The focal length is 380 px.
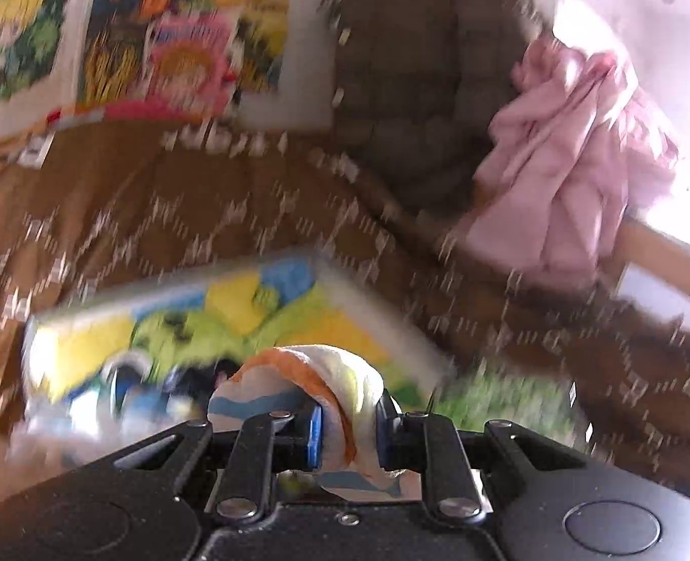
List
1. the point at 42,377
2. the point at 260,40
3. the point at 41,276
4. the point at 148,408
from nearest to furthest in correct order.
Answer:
the point at 148,408 < the point at 42,377 < the point at 41,276 < the point at 260,40

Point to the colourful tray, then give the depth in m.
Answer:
(223, 323), 0.384 m

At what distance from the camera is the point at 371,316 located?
42.3cm

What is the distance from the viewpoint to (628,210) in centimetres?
44.1

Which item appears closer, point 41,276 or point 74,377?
point 74,377

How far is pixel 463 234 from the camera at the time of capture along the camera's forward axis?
1.761ft

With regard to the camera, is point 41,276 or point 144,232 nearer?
point 41,276

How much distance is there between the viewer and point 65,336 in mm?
302

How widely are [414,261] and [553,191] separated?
0.22 m

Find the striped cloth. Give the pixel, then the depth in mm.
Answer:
(304, 379), 130 mm

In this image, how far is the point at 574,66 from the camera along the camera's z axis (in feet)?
1.47

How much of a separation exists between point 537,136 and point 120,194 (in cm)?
57.4

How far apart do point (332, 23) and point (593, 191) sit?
70.3cm

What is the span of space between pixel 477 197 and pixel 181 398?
1.906ft

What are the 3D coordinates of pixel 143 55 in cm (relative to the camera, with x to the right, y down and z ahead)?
(-48.7, -55.8, 70.7)

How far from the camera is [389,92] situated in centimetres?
68.0

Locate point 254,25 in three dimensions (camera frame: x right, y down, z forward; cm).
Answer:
(-23.6, -67.3, 80.9)

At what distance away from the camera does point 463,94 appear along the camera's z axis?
58.7 centimetres

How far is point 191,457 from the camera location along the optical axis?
7.3cm
